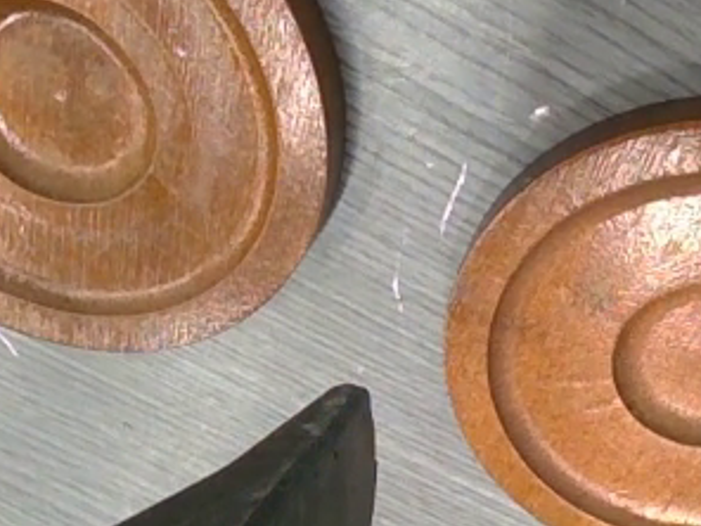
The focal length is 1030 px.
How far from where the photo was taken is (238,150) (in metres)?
0.197

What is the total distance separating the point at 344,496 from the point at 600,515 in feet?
0.353

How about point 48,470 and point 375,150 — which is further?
point 48,470

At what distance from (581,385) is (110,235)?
99 mm

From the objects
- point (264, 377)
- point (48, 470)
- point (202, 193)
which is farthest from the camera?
point (48, 470)

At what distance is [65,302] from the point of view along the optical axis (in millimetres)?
227

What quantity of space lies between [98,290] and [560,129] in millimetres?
101

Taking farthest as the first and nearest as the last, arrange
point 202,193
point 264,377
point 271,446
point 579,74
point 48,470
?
1. point 48,470
2. point 264,377
3. point 202,193
4. point 579,74
5. point 271,446

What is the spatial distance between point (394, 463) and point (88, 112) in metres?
0.101

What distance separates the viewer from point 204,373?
242 mm

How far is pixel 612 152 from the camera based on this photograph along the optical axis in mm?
176

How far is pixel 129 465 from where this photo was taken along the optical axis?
26.4 centimetres

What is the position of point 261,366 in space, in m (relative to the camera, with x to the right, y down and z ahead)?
(-0.018, 0.023, 0.237)

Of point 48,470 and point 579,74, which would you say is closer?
point 579,74

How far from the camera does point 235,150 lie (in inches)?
7.78

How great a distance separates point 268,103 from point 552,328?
68 mm

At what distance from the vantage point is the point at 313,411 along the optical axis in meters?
0.138

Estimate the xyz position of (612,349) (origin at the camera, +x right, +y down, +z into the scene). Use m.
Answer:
(0.052, 0.017, 0.199)

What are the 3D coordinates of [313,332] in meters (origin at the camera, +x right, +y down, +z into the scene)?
(-0.007, 0.015, 0.227)

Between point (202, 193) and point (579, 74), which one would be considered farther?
point (202, 193)

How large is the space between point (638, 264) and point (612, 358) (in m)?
0.023

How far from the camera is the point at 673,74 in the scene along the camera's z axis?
0.175m

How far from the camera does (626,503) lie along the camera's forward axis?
0.710ft
